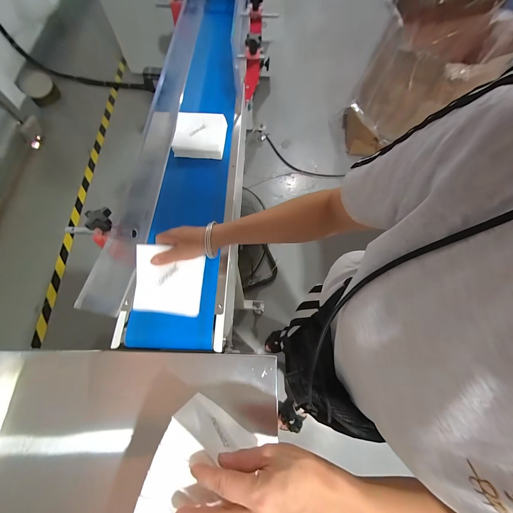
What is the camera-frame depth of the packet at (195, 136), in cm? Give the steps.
Edges: (173, 136), (226, 136)
Real span across the line of sight: about 13.1 cm
Span in the image = 226 - 173 = 53 px
Focal length: about 230 px
Depth = focal length * real span / span in the image = 230 * 13.1 / 53 = 56.8 cm
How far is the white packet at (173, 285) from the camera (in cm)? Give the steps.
Edges: (136, 276), (202, 284)
Real span across the line of sight: about 12.2 cm
Span in the image = sqrt((202 - 136)^2 + (284 - 276)^2) = 66 px
Depth = focal length * real span / span in the image = 230 * 12.2 / 66 = 42.5 cm
